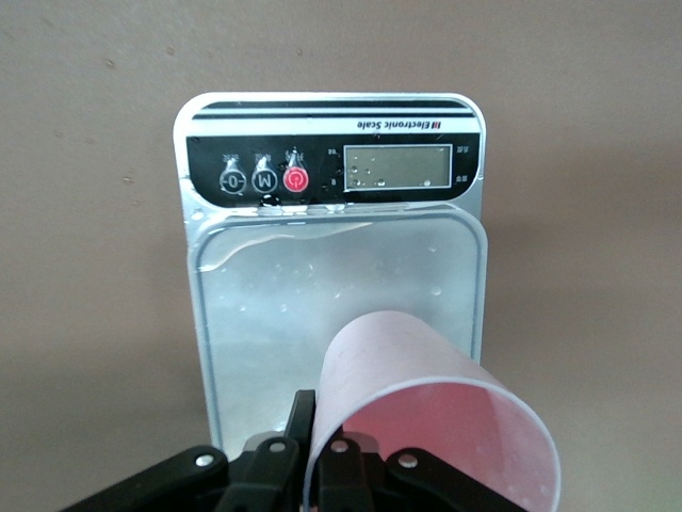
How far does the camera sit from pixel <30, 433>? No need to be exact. 0.23 metres
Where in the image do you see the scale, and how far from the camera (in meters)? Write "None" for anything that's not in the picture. <330, 171>, 0.20 metres
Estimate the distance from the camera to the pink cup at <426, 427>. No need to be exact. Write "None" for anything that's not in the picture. 0.19 metres
